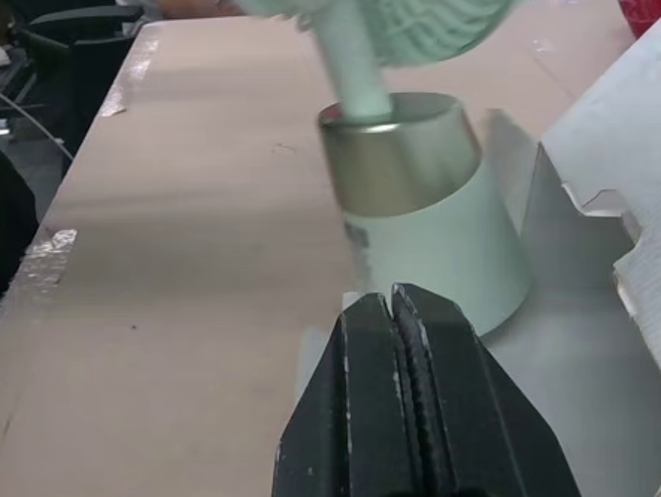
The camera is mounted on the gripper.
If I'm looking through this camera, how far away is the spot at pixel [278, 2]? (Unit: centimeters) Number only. 19.2
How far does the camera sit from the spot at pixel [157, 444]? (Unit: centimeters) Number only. 22.4
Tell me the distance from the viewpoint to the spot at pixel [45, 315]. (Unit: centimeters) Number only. 28.3
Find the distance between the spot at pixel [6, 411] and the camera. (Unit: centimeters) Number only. 23.8
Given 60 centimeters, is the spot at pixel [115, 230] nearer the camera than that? Yes.
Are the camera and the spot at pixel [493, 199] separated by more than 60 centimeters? No.
